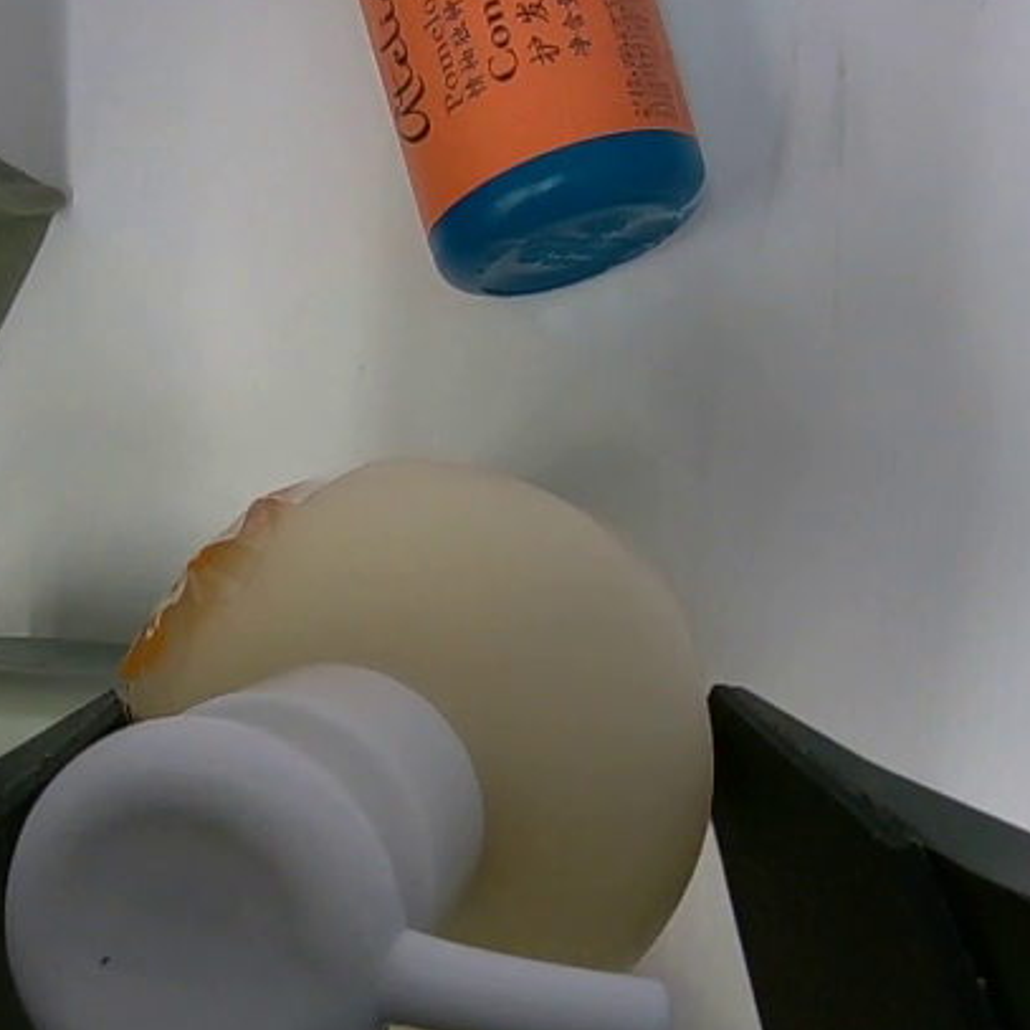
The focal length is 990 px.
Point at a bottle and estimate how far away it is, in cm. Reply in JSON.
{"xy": [535, 89], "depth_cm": 17.1}
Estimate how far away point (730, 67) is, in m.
0.21
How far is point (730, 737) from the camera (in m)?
0.14
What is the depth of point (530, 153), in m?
0.17
